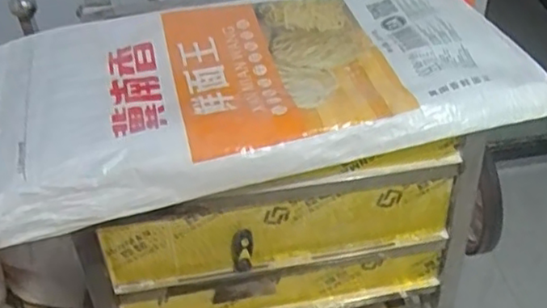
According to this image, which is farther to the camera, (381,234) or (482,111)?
(381,234)

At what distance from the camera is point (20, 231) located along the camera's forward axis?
912 millimetres

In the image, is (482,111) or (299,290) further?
(299,290)

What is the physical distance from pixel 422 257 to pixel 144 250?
1.707ft

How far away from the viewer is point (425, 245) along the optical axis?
3.907 feet

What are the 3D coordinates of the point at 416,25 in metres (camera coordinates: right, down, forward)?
(0.257, -0.231, 1.101)

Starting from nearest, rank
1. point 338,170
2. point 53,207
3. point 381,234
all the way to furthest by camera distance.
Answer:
1. point 53,207
2. point 338,170
3. point 381,234

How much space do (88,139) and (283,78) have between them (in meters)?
0.32

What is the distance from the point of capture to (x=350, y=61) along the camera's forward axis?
41.83 inches

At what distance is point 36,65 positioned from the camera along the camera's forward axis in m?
1.08

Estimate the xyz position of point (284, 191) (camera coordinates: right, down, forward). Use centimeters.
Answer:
(1.8, 5.9, 102.6)

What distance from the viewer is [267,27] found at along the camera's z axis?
44.52 inches

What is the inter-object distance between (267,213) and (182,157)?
22.2 cm

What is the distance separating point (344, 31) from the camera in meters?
1.12

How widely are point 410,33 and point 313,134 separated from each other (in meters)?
0.30

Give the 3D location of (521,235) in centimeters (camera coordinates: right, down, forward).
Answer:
(78.7, 25.9, 195.5)

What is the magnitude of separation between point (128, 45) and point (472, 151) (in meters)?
0.63

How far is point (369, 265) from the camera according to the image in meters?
1.21

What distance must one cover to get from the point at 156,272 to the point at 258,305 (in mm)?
223

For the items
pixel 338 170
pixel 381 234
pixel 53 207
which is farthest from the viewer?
pixel 381 234

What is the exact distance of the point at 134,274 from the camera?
112.7cm

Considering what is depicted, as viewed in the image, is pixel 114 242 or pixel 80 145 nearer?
pixel 80 145

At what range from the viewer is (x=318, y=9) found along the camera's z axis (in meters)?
1.18
